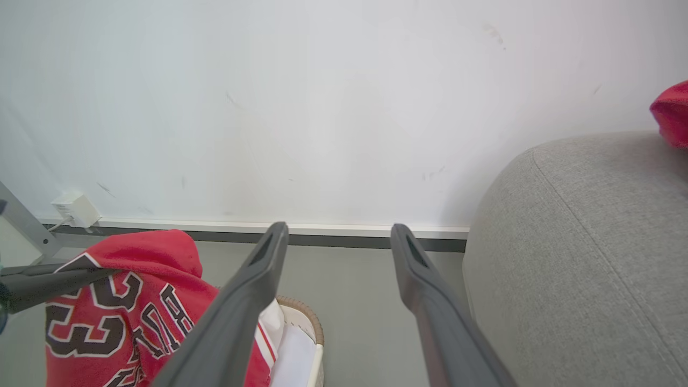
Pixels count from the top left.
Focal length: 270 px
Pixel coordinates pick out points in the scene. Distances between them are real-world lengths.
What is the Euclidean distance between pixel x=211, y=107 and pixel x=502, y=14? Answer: about 19.3 inches
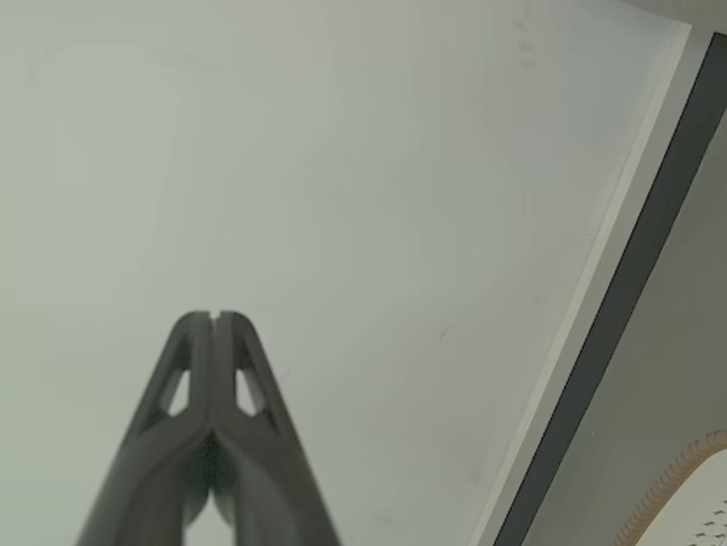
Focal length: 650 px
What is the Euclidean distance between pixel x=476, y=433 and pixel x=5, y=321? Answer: about 21.1 inches
